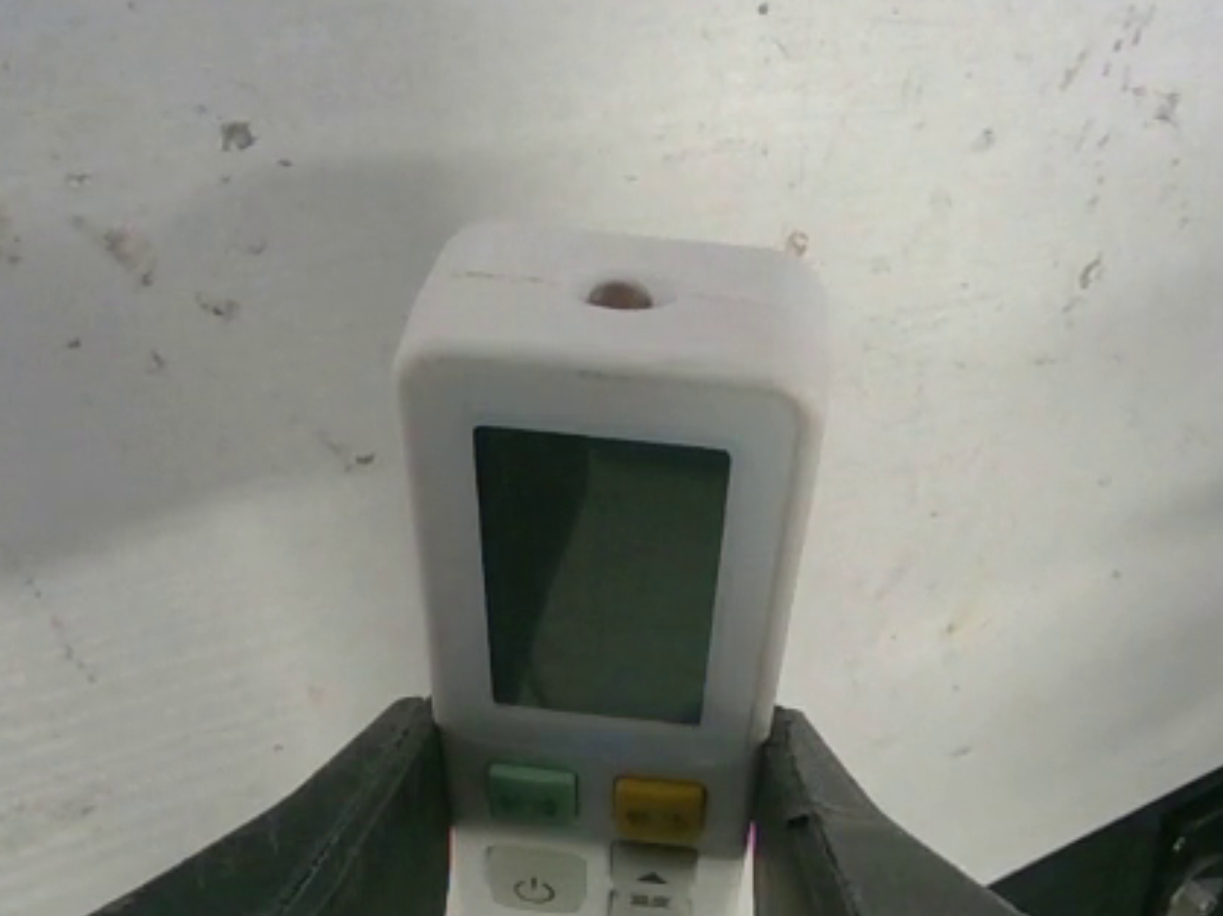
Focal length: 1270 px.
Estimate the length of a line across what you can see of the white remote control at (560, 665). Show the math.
True size ≈ 3.3 cm
Edges: (431, 651), (773, 688)
Size in the image = √((773 - 431)² + (688 - 651)²) = 344 px
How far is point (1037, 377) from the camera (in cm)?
26.3
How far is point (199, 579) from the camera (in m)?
0.19
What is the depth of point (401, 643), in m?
0.21
